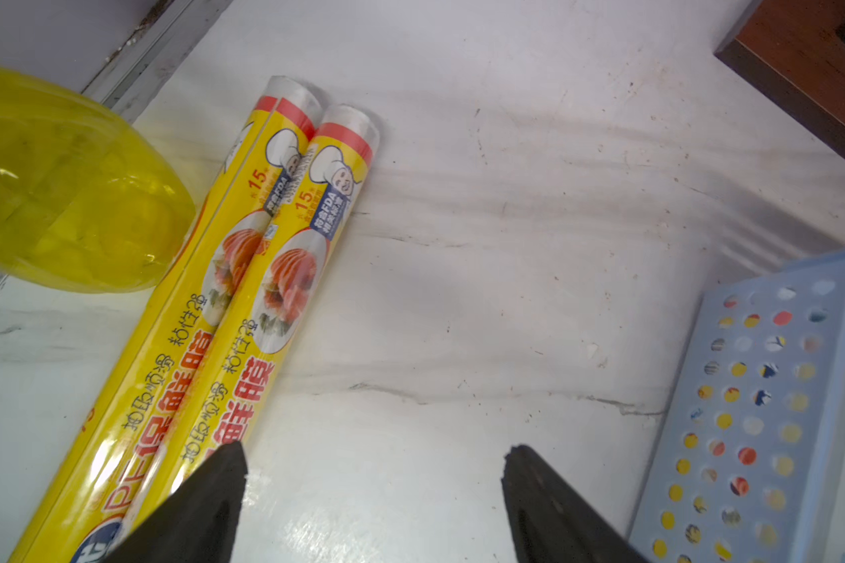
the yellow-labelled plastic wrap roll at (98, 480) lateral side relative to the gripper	Left
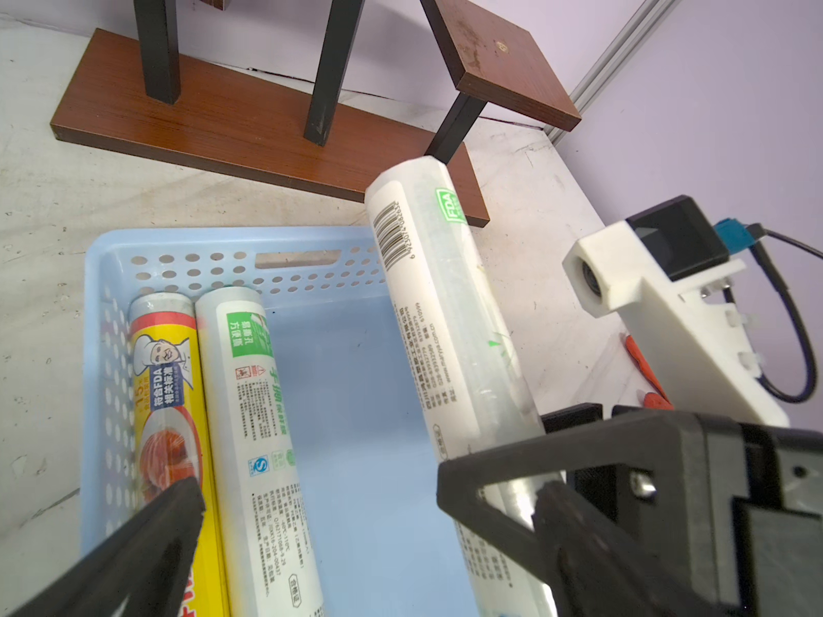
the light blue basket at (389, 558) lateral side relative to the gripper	Right
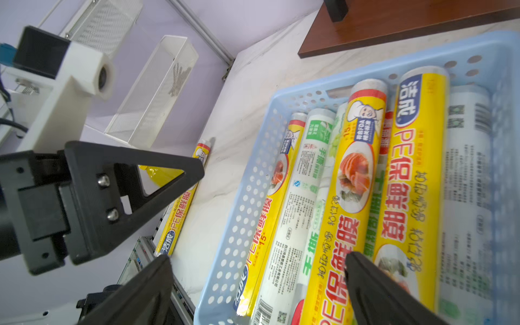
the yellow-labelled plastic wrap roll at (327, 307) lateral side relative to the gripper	Right
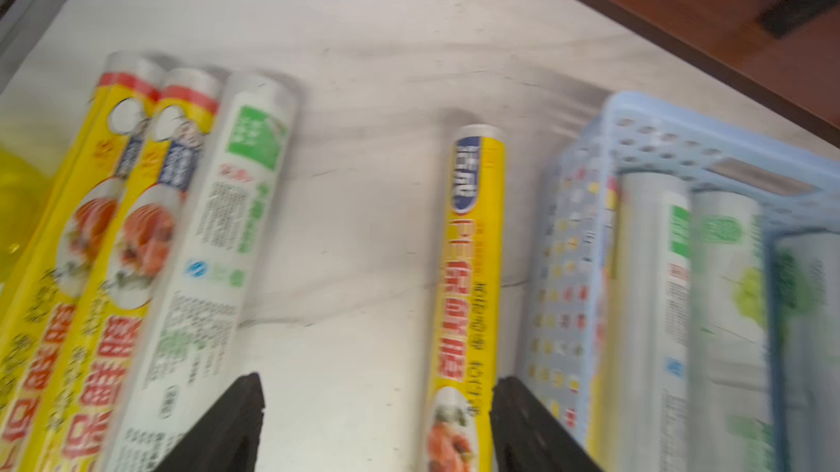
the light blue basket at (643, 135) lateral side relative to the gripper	Right
